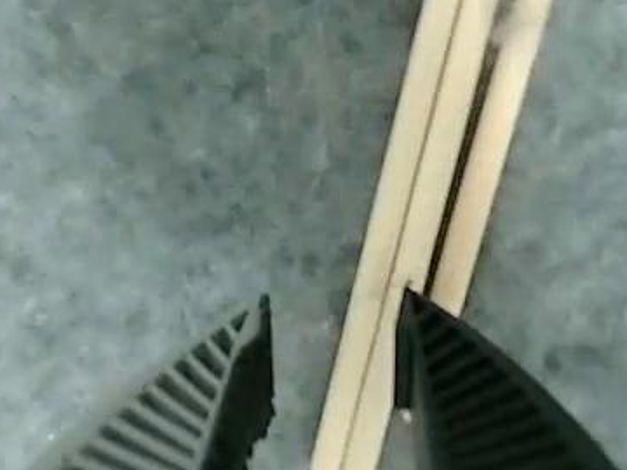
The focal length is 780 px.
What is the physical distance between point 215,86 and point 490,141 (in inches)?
1.86

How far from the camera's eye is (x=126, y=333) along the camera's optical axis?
142 mm

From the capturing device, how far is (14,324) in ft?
0.472

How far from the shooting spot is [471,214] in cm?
13.0

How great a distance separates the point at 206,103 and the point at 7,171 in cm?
3.7

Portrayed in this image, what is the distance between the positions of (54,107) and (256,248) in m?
0.042

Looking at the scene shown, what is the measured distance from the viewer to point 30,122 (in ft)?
0.450

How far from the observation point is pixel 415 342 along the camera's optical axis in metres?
0.111

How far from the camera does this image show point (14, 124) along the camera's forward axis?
0.138 m

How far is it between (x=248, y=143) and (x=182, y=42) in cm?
2.0

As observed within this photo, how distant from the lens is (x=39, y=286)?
5.59 inches

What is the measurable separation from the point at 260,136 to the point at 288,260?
22 mm

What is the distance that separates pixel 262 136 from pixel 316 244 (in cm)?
2.1

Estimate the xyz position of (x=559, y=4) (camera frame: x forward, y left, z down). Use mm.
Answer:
(126, -40, -38)

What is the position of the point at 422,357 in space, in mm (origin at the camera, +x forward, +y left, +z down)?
(108, -15, 17)

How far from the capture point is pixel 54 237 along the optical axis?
0.460 feet

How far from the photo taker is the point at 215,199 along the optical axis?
0.447 ft

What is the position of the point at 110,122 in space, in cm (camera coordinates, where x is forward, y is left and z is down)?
(13.6, 3.5, -1.9)
